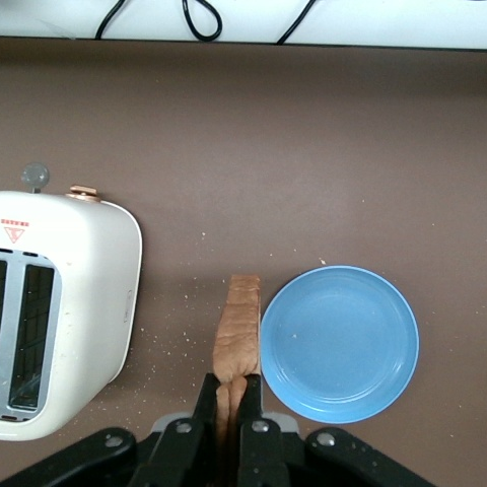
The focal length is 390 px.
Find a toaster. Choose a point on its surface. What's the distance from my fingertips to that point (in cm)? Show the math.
Where the fingertips would meet: pixel (231, 396), depth ≈ 16.4 cm
Toaster: pixel (42, 274), depth ≈ 36.5 cm
Ahead = object depth - fingertip depth = 36.5 - 16.4 = 20.1 cm
Right of the fingertips ≈ -18.9 cm
Down from the fingertips ≈ -3.7 cm
Total distance = √(ahead² + right² + down²) = √(20.1² + (-18.9)² + (-3.7)²) = 27.8 cm
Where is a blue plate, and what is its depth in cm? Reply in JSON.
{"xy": [341, 339], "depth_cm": 50.2}
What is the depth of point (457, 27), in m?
0.495
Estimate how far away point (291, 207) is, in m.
0.499
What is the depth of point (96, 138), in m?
0.491
